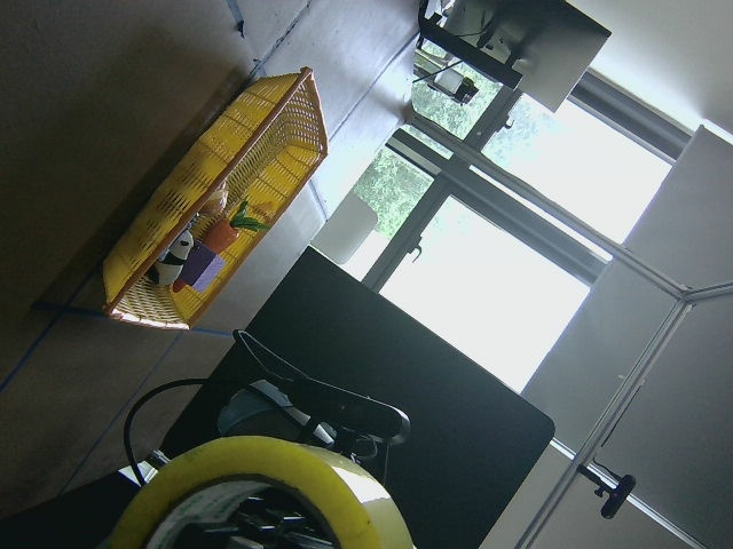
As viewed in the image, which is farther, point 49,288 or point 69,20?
point 49,288

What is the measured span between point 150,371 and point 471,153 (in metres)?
1.024

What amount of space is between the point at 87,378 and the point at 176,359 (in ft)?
0.998

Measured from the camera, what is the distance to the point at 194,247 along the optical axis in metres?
0.755

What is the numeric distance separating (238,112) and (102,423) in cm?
67.4

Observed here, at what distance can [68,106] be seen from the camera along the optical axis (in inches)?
18.71

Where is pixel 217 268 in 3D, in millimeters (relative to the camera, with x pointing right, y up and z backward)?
(-231, 15, -821)

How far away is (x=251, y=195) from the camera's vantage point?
0.912m

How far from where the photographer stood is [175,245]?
0.697 meters

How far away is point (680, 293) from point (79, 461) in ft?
4.929

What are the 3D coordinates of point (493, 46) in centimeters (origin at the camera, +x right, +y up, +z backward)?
(32.7, 60.1, -138.1)

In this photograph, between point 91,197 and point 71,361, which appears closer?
point 91,197

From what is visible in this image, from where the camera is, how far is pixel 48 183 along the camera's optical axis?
0.513 metres

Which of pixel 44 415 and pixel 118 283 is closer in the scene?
pixel 118 283

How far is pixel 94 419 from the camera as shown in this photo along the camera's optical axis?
96.3cm

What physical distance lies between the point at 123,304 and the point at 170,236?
11.3 centimetres

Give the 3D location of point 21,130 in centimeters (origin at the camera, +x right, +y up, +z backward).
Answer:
(-29.2, 12.4, -44.7)

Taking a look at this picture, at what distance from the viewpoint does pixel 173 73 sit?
0.572 meters

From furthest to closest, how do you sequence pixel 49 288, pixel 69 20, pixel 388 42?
pixel 388 42, pixel 49 288, pixel 69 20

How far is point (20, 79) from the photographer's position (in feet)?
1.367

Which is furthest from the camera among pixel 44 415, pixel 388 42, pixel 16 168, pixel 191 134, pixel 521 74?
pixel 521 74

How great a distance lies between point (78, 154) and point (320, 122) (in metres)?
0.396

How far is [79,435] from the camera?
94.6cm
